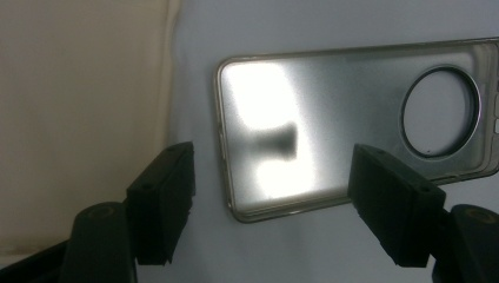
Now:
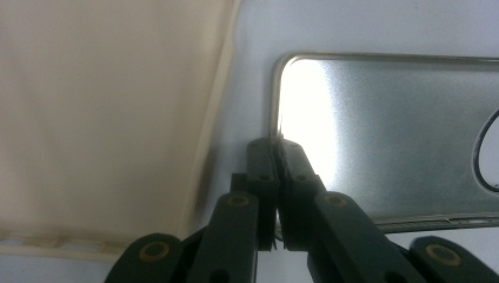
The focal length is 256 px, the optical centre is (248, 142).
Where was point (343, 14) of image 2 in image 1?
[262, 24]
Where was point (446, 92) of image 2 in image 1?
[364, 77]
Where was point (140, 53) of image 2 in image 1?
[96, 75]
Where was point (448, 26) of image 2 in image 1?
[352, 24]
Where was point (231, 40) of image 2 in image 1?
[172, 55]
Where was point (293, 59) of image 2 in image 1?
[228, 65]
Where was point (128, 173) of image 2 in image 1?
[97, 180]
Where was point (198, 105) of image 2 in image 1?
[152, 112]
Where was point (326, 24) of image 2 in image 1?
[250, 33]
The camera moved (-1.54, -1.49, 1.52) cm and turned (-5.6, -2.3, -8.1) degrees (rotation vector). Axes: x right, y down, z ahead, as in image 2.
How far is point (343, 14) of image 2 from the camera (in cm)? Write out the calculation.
In image 1: (262, 24)
Lens distortion: small
Corrected for the turn = (262, 24) rotated by (5.6, 2.3, 8.1) degrees = (293, -4)
Parallax in x = 293 − 343 = -50 px
Pixels from centre = 293 − 248 = 45 px
Depth = (focal length × move right − pixels from centre × move ahead) / parallax = (256 × (-1.54) − 45 × 1.52) / (-50) = (-394.24 − 68.4) / (-50) = -462.64 / (-50) = 9.3 cm
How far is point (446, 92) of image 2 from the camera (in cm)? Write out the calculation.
In image 1: (364, 77)
Lens distortion: small
Corrected for the turn = (364, 77) rotated by (5.6, 2.3, 8.1) degrees = (390, 67)
Parallax in x = 390 − 446 = -56 px
Pixels from centre = 390 − 248 = 142 px
Depth = (focal length × move right − pixels from centre × move ahead) / parallax = (256 × (-1.54) − 142 × 1.52) / (-56) = (-394.24 − 215.84) / (-56) = -610.08 / (-56) = 10.9 cm
